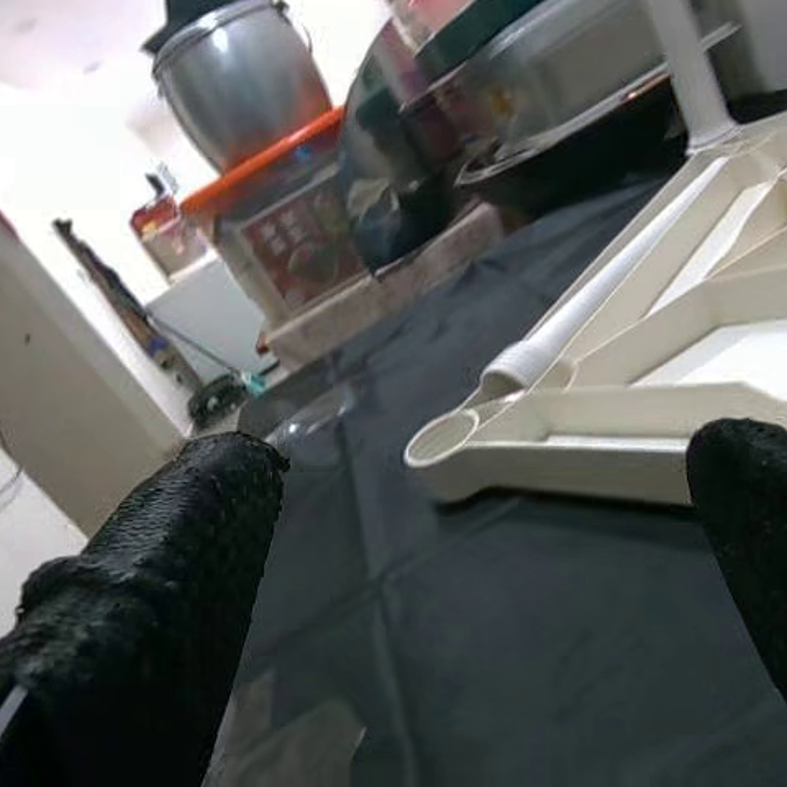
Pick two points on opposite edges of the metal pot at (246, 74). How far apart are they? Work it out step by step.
True size: about 26.6 cm
Opposite edges: (176, 115), (303, 42)
Apparent size = sqrt((303 - 176)^2 + (115 - 42)^2) = 146 px
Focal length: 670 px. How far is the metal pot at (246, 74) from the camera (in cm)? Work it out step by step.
Distance = focal length * true size / apparent size = 670 * 26.6 / 146 = 122.1 cm
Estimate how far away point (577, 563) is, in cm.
32.7
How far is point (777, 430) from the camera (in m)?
0.088
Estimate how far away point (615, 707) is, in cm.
25.1
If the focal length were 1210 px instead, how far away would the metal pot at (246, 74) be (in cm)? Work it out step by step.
Distance = focal length * true size / apparent size = 1210 * 26.6 / 146 = 220.5 cm
